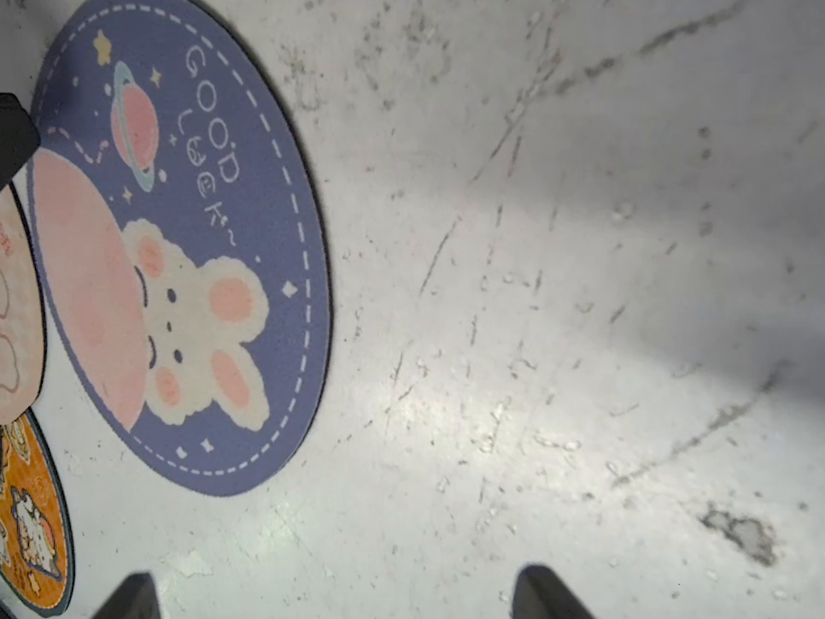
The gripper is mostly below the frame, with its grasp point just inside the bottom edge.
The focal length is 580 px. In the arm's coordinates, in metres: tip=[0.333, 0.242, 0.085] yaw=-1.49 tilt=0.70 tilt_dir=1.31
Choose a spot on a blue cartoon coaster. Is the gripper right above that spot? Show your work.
Blue cartoon coaster: pixel (173, 212)
Where the gripper would land: (503, 436)
Offset right in the picture ≈ -0.126 m
Offset up in the picture ≈ 0.042 m
Picture right, in the arm's axes = (cos(yaw), sin(yaw)) = (cos(-1.49), sin(-1.49)) = (0.081, -0.997)
Picture up, in the arm's axes = (-sin(yaw), cos(yaw)) = (0.997, 0.081)
Move = offset right · picture right + offset up · picture up = -0.126 · (0.081, -0.997) + 0.042 · (0.997, 0.081) = (0.032, 0.129) m
New position = tip + move = (0.333, 0.242) + (0.032, 0.129) = (0.365, 0.371) m
Length of the move = √(0.032² + 0.129²) = 0.133 m
Lined up (within 0.02 m)? 0.133 ≥ 0.02, so no
